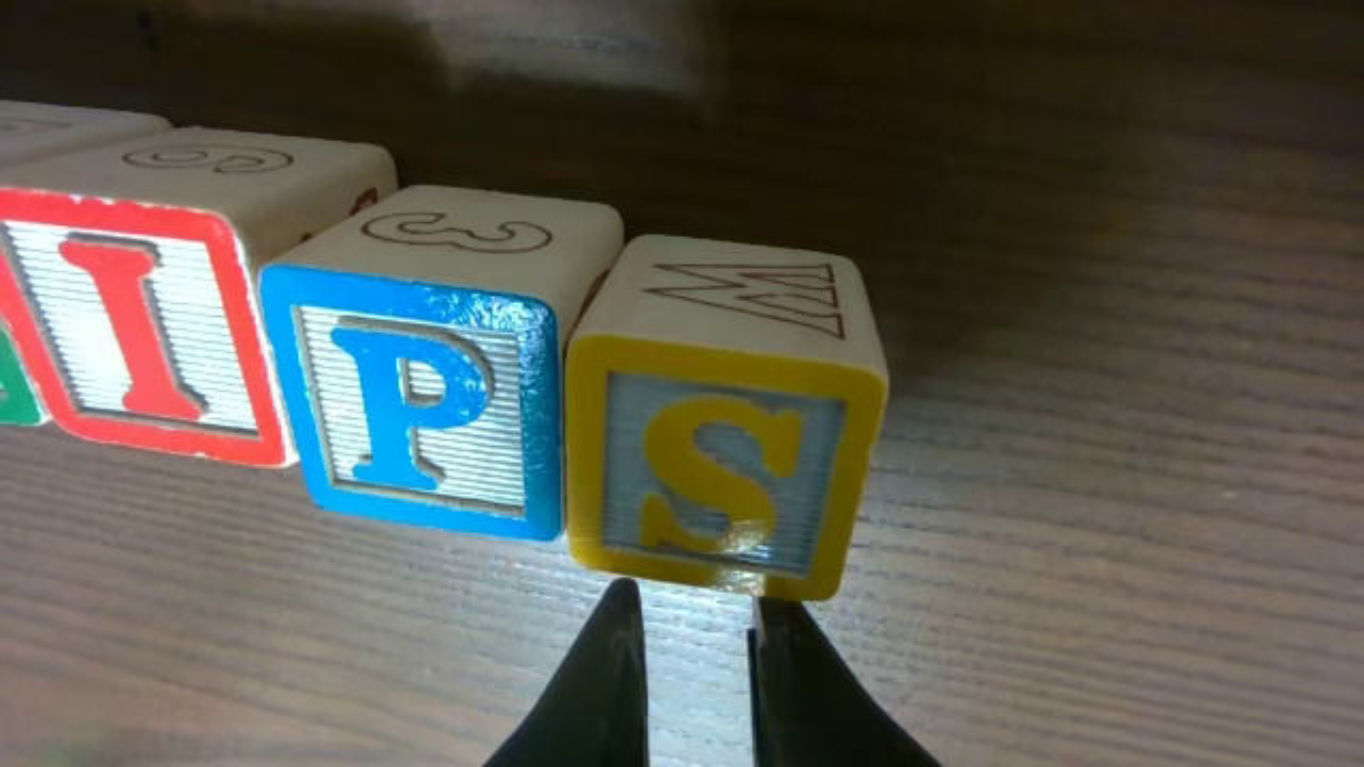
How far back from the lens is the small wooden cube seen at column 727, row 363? Around 0.062 meters
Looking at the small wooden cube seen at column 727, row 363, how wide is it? Around 0.029 meters
